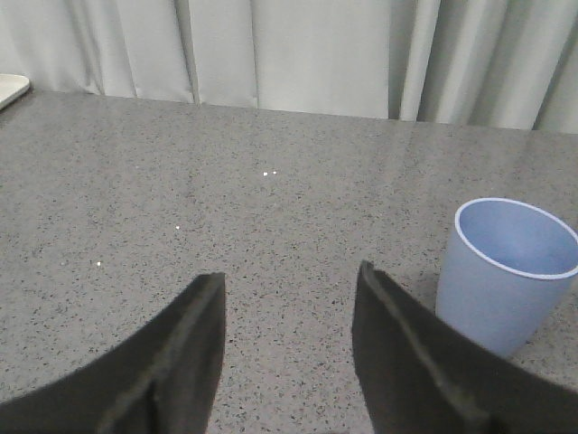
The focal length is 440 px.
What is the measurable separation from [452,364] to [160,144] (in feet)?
1.729

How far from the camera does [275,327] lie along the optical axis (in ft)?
1.112

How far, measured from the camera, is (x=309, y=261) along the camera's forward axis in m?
0.400

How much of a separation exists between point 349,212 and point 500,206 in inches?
6.80

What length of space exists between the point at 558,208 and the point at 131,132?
1.696 ft

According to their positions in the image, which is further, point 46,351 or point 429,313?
point 46,351

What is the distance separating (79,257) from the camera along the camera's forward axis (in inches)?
15.29

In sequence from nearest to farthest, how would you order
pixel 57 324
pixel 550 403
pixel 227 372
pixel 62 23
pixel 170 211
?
pixel 550 403 → pixel 227 372 → pixel 57 324 → pixel 170 211 → pixel 62 23

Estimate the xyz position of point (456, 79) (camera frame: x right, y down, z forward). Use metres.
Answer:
(0.237, -0.168, 0.635)

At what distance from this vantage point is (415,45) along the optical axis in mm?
603

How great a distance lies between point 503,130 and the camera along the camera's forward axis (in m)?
0.646

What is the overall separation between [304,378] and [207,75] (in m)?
0.454

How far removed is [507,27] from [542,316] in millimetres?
480

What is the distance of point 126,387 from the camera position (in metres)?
0.066

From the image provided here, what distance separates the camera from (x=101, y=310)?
1.128 feet

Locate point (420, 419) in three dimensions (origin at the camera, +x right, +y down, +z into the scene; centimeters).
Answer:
(2.2, 3.8, 7.6)

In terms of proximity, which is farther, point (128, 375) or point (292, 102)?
point (292, 102)

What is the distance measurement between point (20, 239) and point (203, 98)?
330 millimetres

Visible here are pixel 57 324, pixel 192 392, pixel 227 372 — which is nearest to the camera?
pixel 192 392

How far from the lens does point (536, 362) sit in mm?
328

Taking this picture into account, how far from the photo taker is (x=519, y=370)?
0.232 ft

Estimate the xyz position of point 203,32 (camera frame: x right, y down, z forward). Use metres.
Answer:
(-0.114, -0.217, 0.587)
